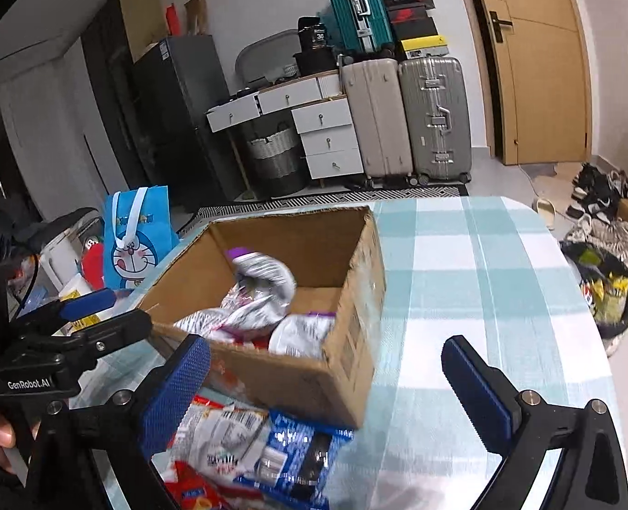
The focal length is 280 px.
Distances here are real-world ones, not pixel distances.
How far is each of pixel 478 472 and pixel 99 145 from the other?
3.57m

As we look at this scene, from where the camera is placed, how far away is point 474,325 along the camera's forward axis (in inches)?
9.26

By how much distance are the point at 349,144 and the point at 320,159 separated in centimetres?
23.0

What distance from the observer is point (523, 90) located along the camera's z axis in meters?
1.30

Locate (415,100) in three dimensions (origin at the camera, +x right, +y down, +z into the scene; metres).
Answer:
(0.554, -0.868, 1.337)

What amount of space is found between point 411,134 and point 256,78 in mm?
1310

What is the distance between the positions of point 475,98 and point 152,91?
8.303 feet

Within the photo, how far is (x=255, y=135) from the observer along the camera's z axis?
205.5 centimetres

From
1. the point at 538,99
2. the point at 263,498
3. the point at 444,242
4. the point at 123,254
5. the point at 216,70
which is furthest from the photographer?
the point at 216,70

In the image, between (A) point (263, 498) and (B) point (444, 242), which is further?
(B) point (444, 242)

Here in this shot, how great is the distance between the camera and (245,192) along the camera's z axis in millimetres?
2267

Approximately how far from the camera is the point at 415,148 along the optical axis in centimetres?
151.7

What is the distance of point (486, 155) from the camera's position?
181.4cm

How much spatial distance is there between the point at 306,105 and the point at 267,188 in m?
0.69

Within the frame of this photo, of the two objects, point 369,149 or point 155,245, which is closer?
point 155,245

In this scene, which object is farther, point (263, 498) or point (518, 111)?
point (518, 111)

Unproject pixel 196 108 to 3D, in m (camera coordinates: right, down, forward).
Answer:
(-0.901, -1.115, 1.810)

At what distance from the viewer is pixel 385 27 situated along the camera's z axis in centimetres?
120.1

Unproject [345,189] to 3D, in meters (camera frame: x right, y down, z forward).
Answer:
(0.207, -0.432, 1.824)

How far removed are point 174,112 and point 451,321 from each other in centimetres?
233.1

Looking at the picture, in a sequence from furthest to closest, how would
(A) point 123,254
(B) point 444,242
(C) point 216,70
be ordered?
1. (C) point 216,70
2. (A) point 123,254
3. (B) point 444,242

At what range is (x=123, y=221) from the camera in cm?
57.3

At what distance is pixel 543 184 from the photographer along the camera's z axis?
1298mm
